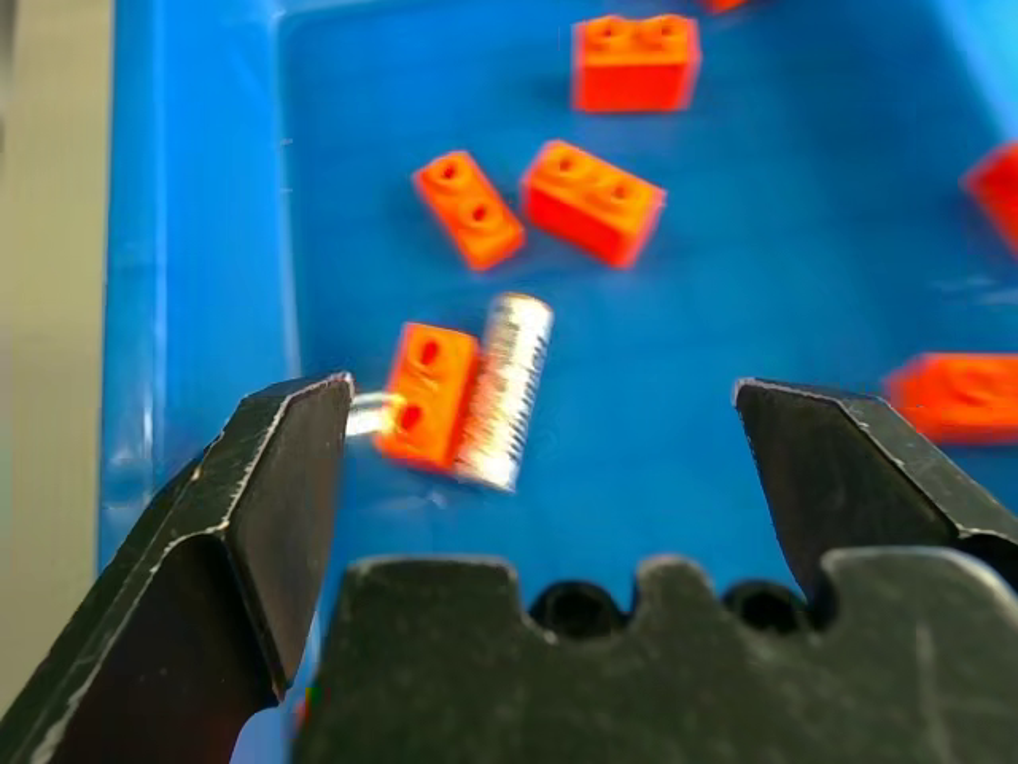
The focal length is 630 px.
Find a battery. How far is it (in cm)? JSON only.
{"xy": [517, 333], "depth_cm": 15.2}
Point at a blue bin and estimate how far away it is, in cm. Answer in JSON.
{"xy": [821, 253], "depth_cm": 16.5}
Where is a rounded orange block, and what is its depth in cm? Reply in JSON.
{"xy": [956, 397], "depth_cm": 13.4}
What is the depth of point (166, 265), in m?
0.106
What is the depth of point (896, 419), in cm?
7.1
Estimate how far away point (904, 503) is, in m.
0.064
